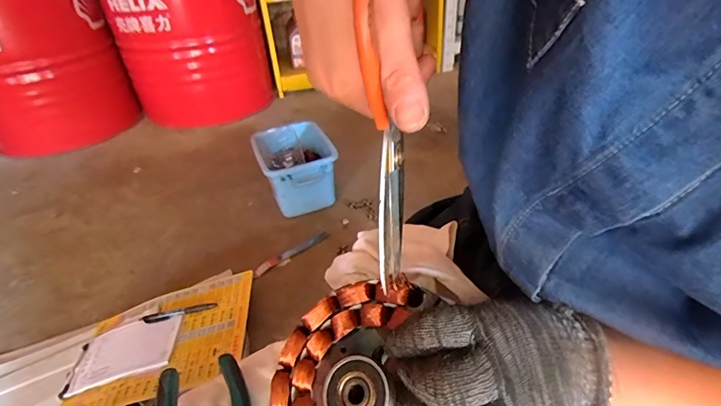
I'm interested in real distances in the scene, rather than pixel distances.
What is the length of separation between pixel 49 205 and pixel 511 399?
4.542ft

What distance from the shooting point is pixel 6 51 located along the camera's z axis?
1.229 m

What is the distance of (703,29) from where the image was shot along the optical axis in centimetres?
14.3

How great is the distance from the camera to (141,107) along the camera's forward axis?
169.9 cm

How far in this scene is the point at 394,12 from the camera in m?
0.197

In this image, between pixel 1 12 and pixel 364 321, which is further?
pixel 1 12

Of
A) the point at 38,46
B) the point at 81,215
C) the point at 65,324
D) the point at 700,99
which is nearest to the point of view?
the point at 700,99

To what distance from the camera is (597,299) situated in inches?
9.23

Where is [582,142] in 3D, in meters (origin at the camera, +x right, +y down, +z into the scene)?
(0.091, -0.025, 0.167)

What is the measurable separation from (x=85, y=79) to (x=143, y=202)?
575mm

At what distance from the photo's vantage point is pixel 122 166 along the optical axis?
4.407ft

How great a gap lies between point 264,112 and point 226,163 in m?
0.348

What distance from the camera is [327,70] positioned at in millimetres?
225

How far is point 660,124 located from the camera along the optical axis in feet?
0.498

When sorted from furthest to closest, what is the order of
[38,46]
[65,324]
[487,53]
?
[38,46] → [65,324] → [487,53]

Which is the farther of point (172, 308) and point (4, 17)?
point (4, 17)

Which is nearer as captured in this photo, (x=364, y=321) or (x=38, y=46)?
(x=364, y=321)

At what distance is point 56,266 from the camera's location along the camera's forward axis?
96.8 cm

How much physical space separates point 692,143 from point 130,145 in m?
1.568

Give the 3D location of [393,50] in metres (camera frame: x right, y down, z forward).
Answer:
(0.016, -0.074, 0.197)

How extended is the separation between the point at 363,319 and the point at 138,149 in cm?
139.5

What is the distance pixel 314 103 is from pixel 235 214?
73.6cm

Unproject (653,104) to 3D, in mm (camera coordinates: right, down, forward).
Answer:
(109, -37, 151)
